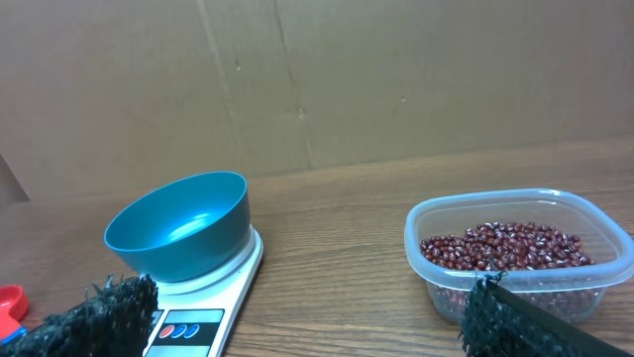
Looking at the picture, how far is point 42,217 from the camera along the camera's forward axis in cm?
74.0

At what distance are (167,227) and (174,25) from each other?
1.257 feet

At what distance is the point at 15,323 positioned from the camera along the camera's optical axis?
14.94 inches

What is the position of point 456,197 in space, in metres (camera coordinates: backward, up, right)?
(-0.324, -0.021, 0.143)

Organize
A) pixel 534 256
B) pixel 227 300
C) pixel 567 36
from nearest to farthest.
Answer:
pixel 534 256, pixel 227 300, pixel 567 36

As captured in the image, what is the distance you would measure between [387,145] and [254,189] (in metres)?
0.270

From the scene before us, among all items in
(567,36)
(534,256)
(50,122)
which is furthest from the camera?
(50,122)

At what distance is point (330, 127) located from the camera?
2.019ft

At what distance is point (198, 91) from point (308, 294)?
46.8cm

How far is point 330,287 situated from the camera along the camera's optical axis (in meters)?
0.353

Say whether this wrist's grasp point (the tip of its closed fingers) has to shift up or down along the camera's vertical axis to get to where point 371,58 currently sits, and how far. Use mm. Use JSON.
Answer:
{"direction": "up", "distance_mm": 237}

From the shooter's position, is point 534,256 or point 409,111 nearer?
point 534,256

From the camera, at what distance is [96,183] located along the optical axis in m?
0.797

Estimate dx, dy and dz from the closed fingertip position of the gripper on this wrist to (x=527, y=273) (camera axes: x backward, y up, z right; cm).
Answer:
(-12.8, -3.2, 14.9)

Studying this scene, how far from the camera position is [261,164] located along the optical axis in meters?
0.678

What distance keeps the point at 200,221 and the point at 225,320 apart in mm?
175

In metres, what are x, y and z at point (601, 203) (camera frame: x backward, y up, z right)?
(-0.379, -0.032, 0.341)

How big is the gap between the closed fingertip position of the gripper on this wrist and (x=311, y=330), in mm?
240

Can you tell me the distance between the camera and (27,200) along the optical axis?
88.2 centimetres

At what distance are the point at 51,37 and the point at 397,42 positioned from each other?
68.5 cm

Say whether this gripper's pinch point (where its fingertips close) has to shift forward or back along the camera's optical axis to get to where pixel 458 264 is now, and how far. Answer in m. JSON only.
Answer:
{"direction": "forward", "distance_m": 0.187}

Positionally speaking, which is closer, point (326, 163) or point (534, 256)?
point (534, 256)

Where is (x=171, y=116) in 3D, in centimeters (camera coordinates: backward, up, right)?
(-67.3, 12.7, -29.9)

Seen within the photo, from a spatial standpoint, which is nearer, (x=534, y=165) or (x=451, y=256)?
(x=451, y=256)

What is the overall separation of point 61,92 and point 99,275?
0.467m

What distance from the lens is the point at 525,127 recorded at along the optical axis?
0.545 m

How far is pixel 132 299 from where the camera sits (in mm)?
82
